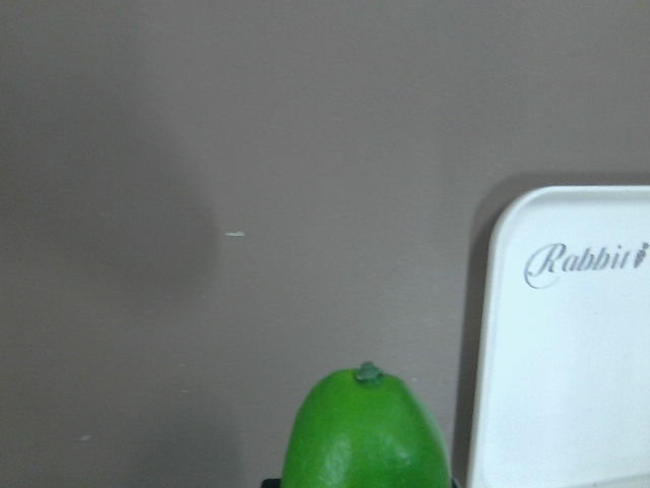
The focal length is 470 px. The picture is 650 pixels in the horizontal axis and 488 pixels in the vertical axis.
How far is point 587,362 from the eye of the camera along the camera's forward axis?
12.20 inches

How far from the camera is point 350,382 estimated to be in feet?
0.470

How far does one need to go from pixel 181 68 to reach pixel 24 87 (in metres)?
0.068

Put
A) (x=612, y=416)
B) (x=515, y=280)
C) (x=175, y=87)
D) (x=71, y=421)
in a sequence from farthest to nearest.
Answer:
(x=612, y=416) > (x=515, y=280) > (x=71, y=421) > (x=175, y=87)

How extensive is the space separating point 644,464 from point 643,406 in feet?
0.160

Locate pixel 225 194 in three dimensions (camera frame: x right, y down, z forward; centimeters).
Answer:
(-5.0, -2.6, 23.8)

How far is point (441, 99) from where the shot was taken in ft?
0.832

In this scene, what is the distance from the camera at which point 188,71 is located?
22.3 cm

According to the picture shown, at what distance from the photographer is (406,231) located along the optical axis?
0.264 m

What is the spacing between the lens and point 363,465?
0.407ft

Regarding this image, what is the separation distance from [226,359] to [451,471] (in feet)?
0.541

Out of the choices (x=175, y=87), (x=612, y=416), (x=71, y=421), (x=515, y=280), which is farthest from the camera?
(x=612, y=416)

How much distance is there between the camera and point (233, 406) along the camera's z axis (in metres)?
0.262

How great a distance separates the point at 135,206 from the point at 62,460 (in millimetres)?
140

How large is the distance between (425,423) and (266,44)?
183 mm

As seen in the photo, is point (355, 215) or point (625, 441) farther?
point (625, 441)

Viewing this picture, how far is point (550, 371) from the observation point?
0.999ft

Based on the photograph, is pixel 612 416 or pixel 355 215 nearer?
pixel 355 215

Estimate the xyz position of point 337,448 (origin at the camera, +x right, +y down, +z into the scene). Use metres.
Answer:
(0.003, 0.054, 0.127)

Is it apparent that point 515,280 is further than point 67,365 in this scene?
Yes

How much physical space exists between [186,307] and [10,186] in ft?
0.320

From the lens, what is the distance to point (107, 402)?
24.6 centimetres

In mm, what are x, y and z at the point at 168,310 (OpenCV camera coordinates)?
(-81, 33, 243)
